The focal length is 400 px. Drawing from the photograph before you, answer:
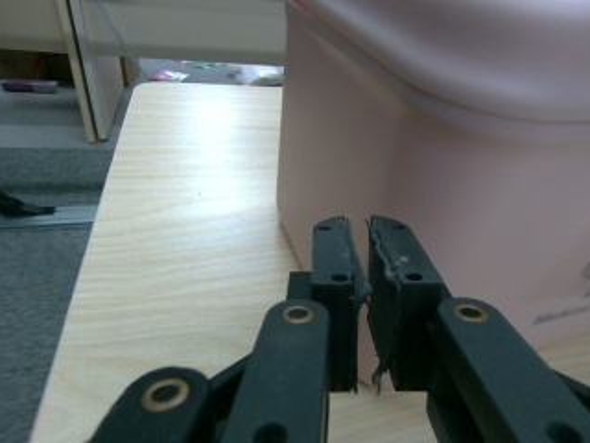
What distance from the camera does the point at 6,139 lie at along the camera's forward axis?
152.5 centimetres

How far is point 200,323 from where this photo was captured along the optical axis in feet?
0.622

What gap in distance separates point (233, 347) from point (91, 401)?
56 mm

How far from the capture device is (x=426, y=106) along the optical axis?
0.296 feet

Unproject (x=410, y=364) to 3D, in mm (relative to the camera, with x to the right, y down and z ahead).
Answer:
(23, 28, 78)

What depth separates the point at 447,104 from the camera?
9.4cm

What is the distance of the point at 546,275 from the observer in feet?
0.473

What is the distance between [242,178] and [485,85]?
0.731ft

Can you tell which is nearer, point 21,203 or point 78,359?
point 78,359

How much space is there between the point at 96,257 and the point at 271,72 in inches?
89.70

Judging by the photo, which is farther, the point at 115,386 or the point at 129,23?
the point at 129,23

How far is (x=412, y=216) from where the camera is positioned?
0.098 metres

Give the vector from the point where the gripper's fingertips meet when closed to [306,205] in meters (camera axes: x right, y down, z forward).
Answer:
(-0.012, -0.015, 0.085)

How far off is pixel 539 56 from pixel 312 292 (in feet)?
0.234

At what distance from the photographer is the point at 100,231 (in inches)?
9.28

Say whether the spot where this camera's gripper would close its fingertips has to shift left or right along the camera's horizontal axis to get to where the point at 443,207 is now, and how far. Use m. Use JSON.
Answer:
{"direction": "right", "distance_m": 0.020}

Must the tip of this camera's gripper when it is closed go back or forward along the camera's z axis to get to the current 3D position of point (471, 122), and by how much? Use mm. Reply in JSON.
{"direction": "back", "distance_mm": 20}

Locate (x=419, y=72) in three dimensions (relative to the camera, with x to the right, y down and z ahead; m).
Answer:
(0.027, -0.033, 0.086)

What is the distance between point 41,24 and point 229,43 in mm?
584

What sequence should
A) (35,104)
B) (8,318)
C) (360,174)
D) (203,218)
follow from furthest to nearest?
(35,104), (8,318), (203,218), (360,174)

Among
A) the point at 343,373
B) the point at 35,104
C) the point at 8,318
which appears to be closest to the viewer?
the point at 343,373

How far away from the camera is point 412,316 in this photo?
7.5 centimetres

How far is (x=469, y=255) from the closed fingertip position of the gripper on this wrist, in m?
0.033

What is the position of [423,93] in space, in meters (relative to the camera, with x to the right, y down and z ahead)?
(0.029, -0.028, 0.087)

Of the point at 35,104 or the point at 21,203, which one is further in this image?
the point at 35,104

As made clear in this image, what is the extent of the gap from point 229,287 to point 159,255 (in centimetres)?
4.5

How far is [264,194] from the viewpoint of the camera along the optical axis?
0.280 m
